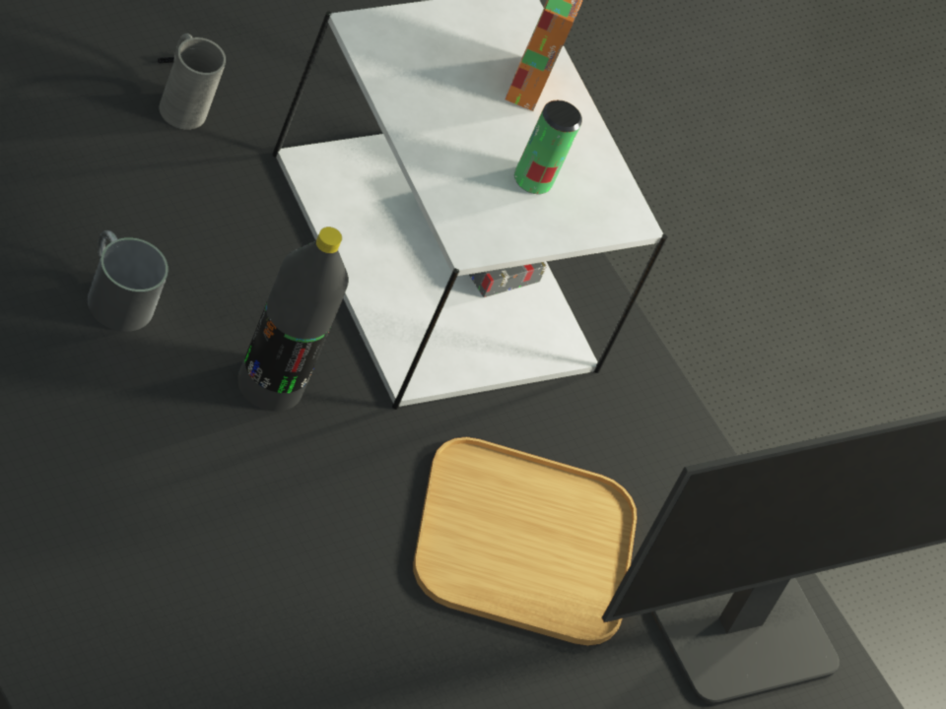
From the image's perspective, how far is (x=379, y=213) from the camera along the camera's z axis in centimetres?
551.3

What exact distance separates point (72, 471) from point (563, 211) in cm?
71.2

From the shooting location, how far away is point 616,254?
21.934 feet

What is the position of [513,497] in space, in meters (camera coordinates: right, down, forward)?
(0.053, 0.187, 5.289)

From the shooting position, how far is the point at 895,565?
6.447 meters

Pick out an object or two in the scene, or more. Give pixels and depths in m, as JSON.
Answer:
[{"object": "bottle", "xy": [295, 323], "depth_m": 5.129}, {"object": "monitor", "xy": [775, 538], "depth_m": 5.043}]

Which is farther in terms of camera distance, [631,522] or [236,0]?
[236,0]

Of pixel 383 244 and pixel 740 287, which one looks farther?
pixel 740 287

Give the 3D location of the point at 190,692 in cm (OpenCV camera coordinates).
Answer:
(-34.5, 41.4, 496.3)

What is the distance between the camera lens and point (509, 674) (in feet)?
16.791

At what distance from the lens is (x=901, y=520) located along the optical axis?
16.923 feet

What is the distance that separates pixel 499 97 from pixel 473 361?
357 mm

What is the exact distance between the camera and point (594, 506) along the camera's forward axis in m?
5.319

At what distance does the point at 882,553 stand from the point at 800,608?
0.150m

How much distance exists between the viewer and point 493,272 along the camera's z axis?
5457 mm

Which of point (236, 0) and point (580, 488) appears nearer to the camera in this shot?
point (580, 488)

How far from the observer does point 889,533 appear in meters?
5.175

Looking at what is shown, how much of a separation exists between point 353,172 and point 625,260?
121.5cm
